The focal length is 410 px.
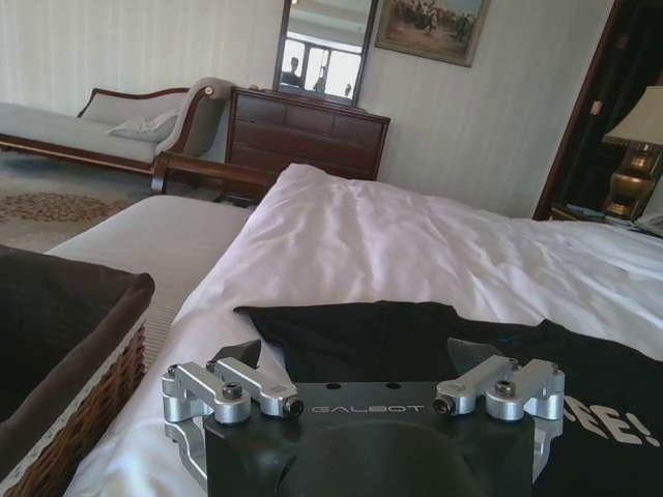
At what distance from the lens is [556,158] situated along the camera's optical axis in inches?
137.33

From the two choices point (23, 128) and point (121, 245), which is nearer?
point (121, 245)

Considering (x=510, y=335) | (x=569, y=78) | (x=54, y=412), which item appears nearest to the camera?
(x=54, y=412)

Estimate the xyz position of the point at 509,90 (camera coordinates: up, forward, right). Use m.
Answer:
(1.353, 3.366, 1.460)

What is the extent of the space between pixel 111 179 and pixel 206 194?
0.716 meters

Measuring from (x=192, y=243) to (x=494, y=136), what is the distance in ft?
10.190

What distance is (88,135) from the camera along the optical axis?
8.916 ft

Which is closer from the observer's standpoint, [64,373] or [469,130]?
[64,373]

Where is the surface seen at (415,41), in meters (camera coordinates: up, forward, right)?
(1.677, 3.216, 0.657)

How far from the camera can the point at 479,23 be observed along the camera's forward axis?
318.2 centimetres

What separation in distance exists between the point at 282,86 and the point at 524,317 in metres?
3.056

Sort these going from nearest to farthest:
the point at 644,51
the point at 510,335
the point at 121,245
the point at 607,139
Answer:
1. the point at 510,335
2. the point at 121,245
3. the point at 607,139
4. the point at 644,51

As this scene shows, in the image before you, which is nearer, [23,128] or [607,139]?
[607,139]

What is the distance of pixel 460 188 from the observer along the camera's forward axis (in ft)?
11.939

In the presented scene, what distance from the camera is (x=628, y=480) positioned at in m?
0.384

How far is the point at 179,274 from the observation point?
95.1 cm

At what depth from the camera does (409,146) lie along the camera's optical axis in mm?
3500

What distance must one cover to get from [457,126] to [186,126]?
7.118 feet

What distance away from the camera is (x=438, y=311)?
0.636 m

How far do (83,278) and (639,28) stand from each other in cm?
401.1

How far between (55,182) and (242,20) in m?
1.824

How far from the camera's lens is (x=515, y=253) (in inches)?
42.83

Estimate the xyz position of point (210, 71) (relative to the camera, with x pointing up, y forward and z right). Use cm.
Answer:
(145.5, 325.3, -97.6)
